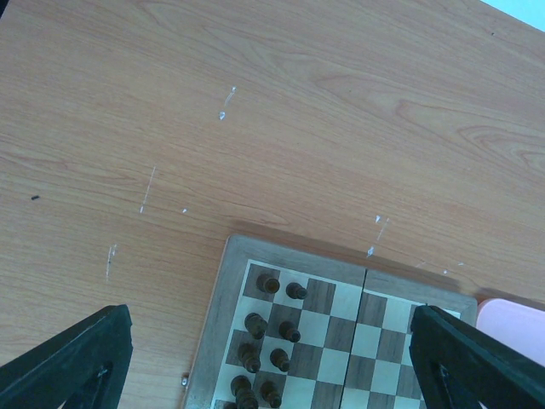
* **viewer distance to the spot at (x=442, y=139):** 0.411 m
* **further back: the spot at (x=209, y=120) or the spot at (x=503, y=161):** the spot at (x=503, y=161)
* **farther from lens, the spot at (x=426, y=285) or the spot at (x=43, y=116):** the spot at (x=426, y=285)
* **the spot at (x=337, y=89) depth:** 0.385 m
